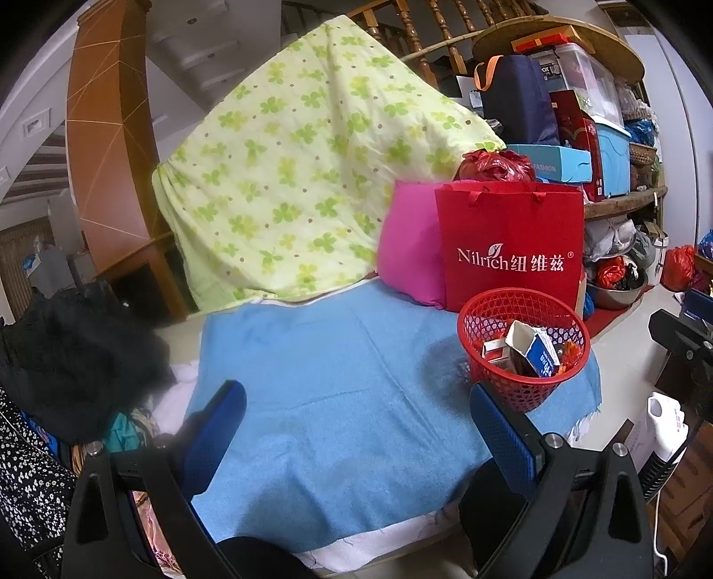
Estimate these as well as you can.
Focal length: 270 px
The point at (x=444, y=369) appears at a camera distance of 54.0 centimeters.
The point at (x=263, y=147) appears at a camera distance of 105.8 centimeters.
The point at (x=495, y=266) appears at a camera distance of 54.7 centimeters.
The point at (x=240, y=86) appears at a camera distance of 92.5 centimeters.
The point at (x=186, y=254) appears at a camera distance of 111.1 centimeters.
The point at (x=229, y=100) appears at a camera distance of 94.3 centimeters.
